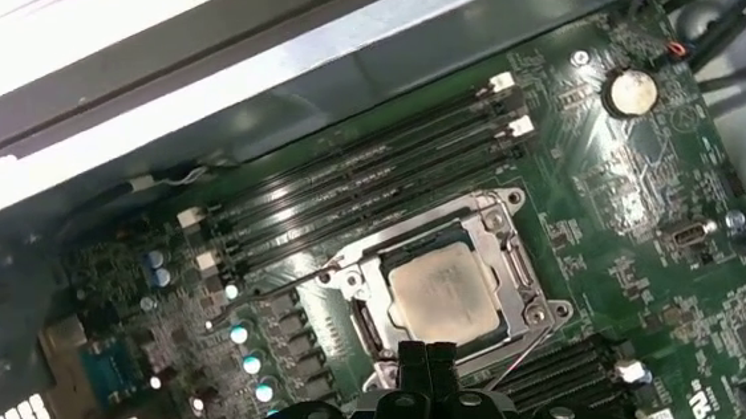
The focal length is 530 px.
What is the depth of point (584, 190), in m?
0.24
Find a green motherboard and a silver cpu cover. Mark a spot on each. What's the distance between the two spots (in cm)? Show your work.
Green motherboard: pixel (636, 227), depth ≈ 23.7 cm
Silver cpu cover: pixel (446, 273), depth ≈ 23.2 cm
Gap in the image plane ≈ 8.9 cm
Depth gap = 23.7 − 23.2 = 0.5 cm
Total distance = √(gap in the image plane² + depth gap²) = √(8.9² + 0.5²) = 8.9 cm
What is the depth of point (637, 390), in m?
0.22
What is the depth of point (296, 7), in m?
0.09
